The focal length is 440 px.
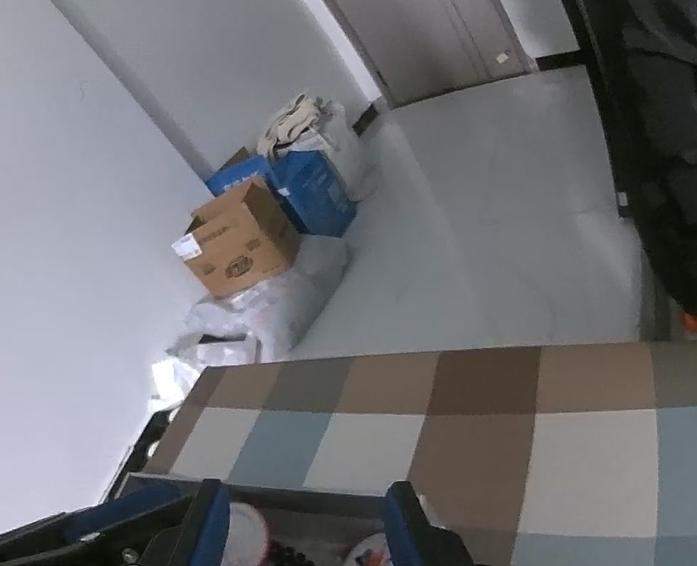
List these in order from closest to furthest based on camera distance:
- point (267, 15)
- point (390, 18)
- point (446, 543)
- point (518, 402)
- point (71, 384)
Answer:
1. point (446, 543)
2. point (518, 402)
3. point (71, 384)
4. point (267, 15)
5. point (390, 18)

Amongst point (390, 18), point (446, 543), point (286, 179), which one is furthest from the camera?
point (390, 18)

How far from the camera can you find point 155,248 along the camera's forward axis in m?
1.125

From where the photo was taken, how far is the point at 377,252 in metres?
1.246

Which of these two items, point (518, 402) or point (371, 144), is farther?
point (371, 144)

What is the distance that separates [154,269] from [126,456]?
0.508 metres

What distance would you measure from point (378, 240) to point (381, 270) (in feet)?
0.509

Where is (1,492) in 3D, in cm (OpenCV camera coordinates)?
(-77.8, 42.5, 66.0)

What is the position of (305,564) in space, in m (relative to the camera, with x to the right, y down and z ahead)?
(-0.017, 0.122, 0.161)

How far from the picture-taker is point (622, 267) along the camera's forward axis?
0.773 m

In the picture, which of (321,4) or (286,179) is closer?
(286,179)

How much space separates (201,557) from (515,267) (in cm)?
95.2

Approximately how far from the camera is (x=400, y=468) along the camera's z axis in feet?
0.689

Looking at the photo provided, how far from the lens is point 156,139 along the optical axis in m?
1.168

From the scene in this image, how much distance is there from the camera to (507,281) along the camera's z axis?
0.908m

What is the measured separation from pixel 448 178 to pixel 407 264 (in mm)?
450

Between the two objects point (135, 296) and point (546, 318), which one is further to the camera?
point (135, 296)

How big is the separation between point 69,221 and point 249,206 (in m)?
0.459

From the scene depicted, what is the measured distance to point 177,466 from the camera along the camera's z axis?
0.288 metres

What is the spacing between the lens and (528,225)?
1.023 meters

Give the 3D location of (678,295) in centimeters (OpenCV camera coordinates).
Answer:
(32.6, -0.9, 34.3)

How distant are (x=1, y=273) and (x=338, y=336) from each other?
2.700 ft

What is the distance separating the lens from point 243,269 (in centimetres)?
112.7
